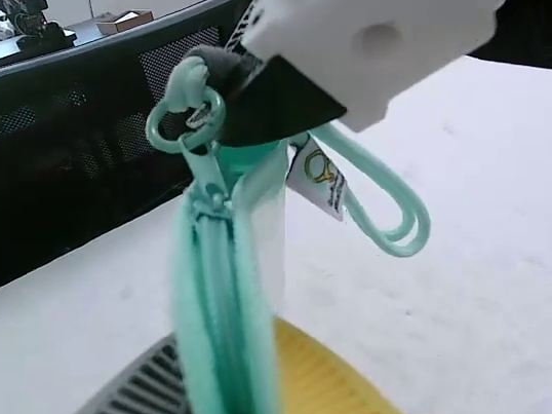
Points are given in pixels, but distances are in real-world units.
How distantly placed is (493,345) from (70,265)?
1.290 ft

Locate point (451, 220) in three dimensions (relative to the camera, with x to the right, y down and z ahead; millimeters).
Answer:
(156, 12, 416)

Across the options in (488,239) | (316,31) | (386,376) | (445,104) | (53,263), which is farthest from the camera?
(445,104)

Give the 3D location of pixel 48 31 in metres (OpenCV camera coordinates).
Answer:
(-0.491, -0.379, 1.007)

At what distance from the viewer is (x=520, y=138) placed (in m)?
0.502

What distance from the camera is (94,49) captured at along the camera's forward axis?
49.0 cm

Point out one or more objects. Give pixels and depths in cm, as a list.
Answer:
- looped mint carry strap (387, 216): 43.8 cm

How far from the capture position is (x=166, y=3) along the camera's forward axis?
1.972 meters

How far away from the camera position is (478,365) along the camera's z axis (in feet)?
0.978

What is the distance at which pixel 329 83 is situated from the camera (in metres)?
0.126

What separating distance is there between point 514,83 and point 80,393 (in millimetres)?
602

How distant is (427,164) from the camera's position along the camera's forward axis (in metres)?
0.494

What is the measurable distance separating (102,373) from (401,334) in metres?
0.228

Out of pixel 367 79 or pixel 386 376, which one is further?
pixel 386 376

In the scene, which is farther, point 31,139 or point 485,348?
point 31,139

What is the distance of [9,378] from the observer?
366 millimetres

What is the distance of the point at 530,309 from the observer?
325 millimetres

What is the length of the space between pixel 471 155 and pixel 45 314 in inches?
17.68
